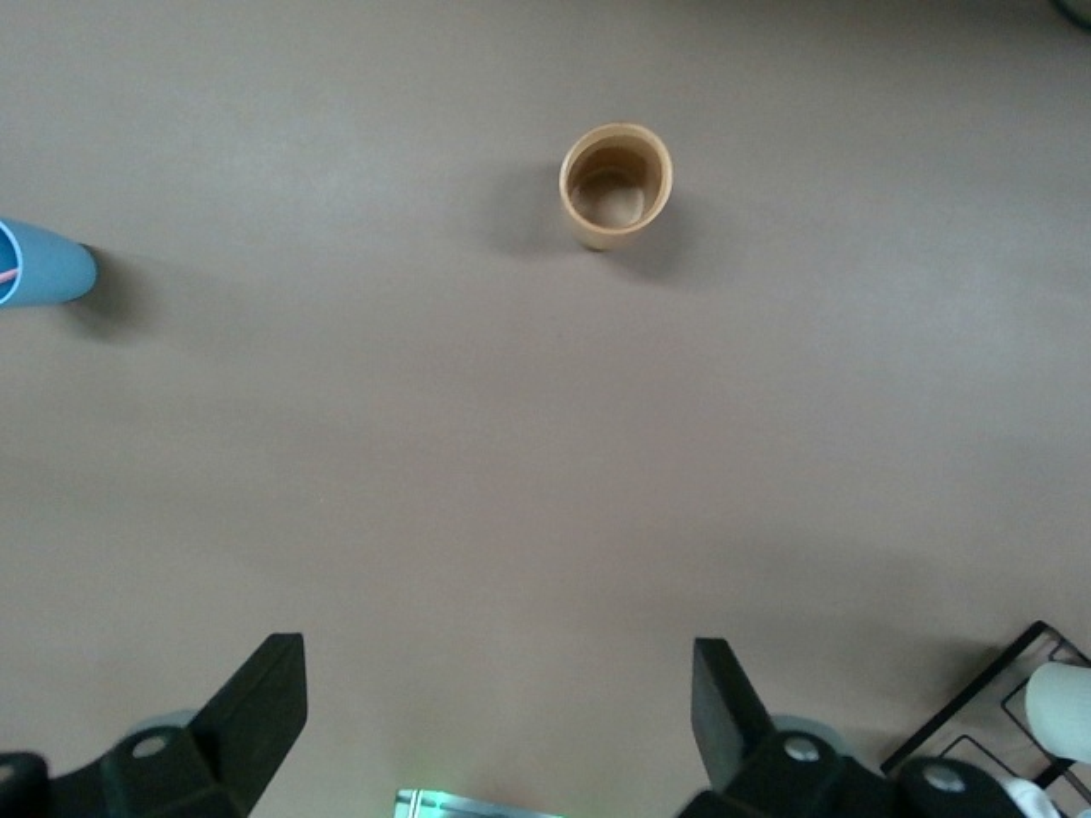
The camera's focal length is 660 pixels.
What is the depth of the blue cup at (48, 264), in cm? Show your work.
Real size ≈ 6.2 cm
Edges: (48, 230), (48, 302)
Size in pixels = 302 - 230 = 72 px
Distance from the camera = focal length * real size / size in pixels = 660 * 6.2 / 72 = 56.8 cm
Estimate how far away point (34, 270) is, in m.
0.534
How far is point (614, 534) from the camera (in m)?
0.653
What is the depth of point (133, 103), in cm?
60.1
